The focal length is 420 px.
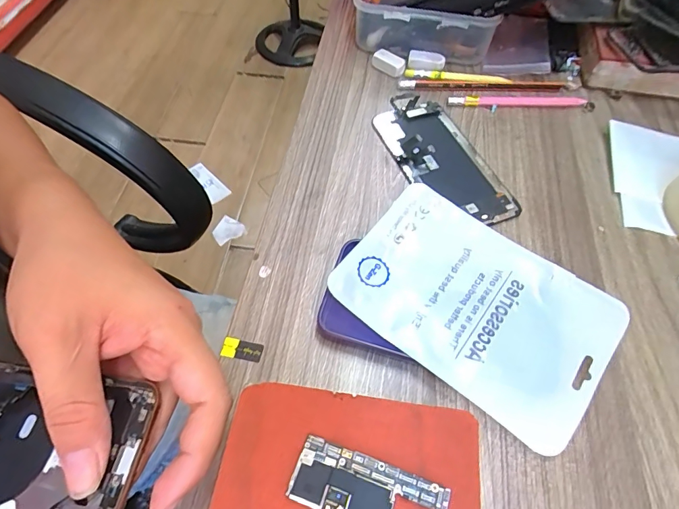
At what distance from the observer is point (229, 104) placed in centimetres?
147.1

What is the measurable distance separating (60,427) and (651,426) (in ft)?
0.99

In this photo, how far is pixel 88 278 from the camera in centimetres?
19.5

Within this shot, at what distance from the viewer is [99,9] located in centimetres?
171.6

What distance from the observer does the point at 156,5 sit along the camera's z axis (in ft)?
5.76

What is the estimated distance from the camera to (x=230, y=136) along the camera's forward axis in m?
1.41

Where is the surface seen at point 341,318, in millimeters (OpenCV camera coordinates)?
(1, 38, 251)

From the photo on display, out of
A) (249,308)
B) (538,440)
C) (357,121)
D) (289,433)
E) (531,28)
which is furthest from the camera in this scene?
(531,28)

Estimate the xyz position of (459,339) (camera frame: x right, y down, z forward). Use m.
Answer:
(0.071, 0.051, 0.248)

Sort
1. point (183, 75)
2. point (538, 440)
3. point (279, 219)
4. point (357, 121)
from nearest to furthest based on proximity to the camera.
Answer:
1. point (538, 440)
2. point (279, 219)
3. point (357, 121)
4. point (183, 75)

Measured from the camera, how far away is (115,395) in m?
0.20

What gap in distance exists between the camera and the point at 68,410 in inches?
6.97

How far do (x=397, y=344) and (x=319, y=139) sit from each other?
19.4 centimetres

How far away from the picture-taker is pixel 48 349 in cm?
18.1

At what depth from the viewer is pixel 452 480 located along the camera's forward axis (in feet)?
0.60

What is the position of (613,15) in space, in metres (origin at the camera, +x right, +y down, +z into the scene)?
(0.242, -0.211, 0.368)

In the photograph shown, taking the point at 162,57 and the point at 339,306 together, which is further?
the point at 162,57

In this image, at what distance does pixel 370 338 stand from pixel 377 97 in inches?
9.41

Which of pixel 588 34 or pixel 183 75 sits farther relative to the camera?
pixel 183 75

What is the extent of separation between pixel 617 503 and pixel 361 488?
14.3 centimetres

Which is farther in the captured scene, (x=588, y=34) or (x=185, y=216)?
(x=185, y=216)

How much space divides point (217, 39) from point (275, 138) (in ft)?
1.90

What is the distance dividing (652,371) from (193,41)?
1904 millimetres
